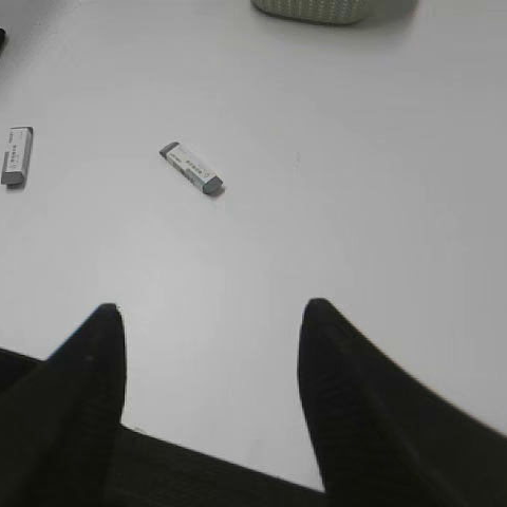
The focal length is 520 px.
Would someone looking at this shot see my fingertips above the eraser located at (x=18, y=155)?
No.
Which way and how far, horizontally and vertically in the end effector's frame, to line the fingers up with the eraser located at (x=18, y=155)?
It's 15.1 centimeters left and 4.3 centimeters down in the gripper's frame.
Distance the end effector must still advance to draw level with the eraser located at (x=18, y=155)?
About 31.3 centimeters, forward only.
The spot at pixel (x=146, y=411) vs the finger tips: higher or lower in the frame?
In the frame, the spot at pixel (x=146, y=411) appears lower than the finger tips.
